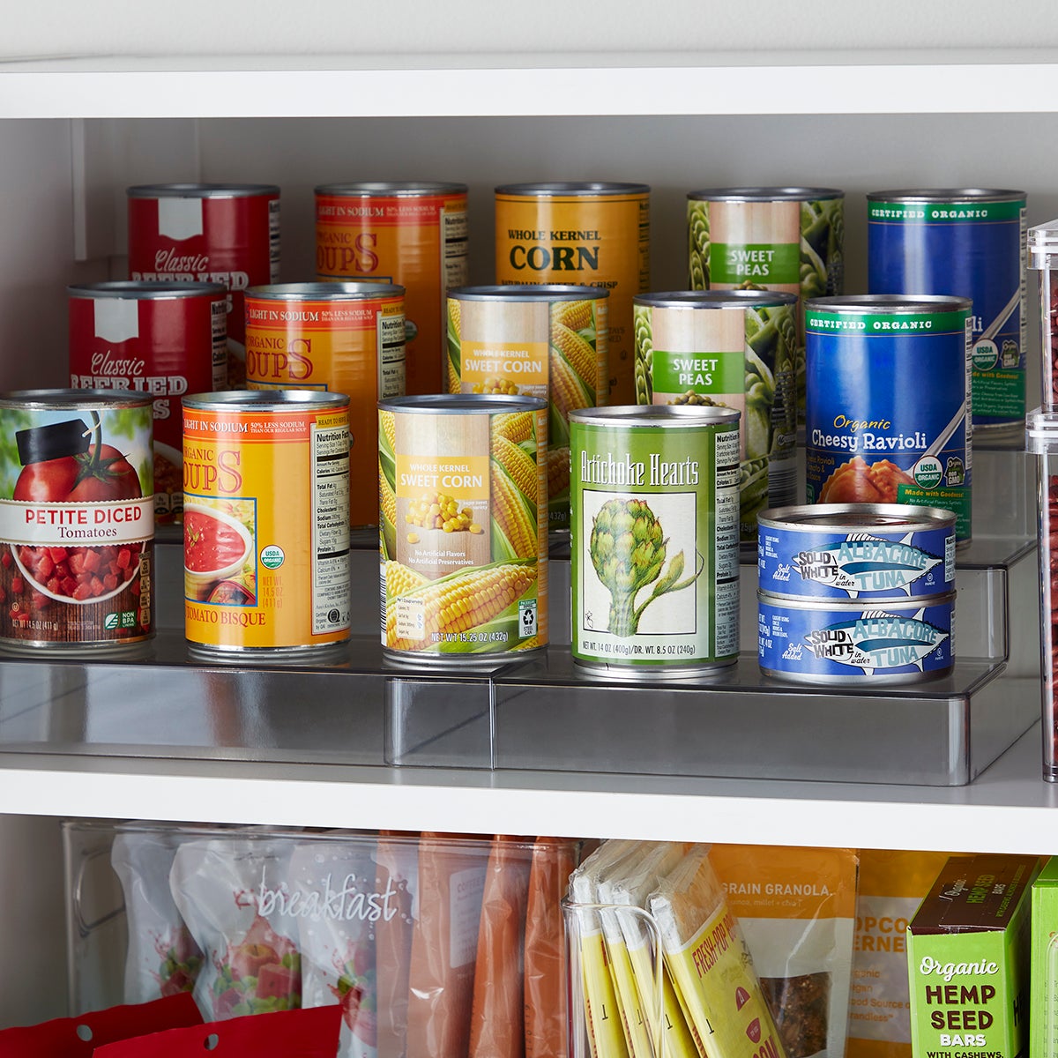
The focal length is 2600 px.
- the orange organic soup can @ x=265, y=519 distance from viewpoint: 113 centimetres
- the red refried beans can @ x=152, y=358–the orange organic soup can @ x=265, y=519 distance: 15 centimetres
- depth reading for the stacked flat tuna can @ x=857, y=592: 108 centimetres
- depth reading for the blue organic can @ x=888, y=402: 112 centimetres
- viewer distance to the red refried beans can @ x=152, y=358: 124 centimetres
- lens-to-yellow whole kernel corn can @ x=464, y=527 distance: 112 centimetres
- depth to the spot at pixel x=208, y=300: 125 centimetres
